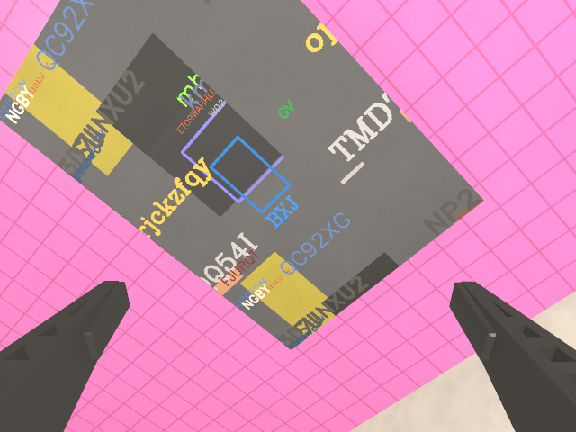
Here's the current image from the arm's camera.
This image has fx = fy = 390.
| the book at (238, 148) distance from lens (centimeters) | 20.3 |
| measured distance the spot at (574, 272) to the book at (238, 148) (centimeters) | 22.7 |
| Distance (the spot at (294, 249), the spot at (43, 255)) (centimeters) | 17.8 |
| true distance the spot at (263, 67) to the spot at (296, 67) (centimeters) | 1.6 |
